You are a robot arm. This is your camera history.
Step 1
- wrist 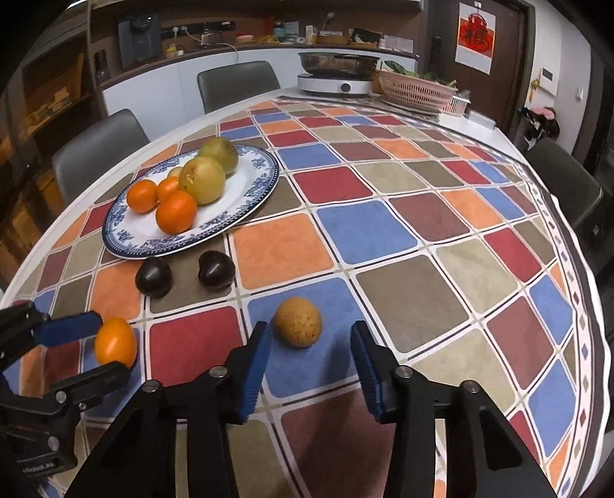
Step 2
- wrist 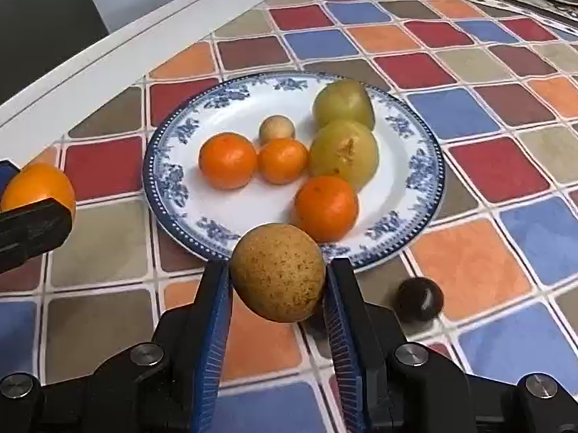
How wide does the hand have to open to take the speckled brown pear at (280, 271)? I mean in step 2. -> about 25 mm
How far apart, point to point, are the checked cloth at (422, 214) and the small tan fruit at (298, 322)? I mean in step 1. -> about 167 mm
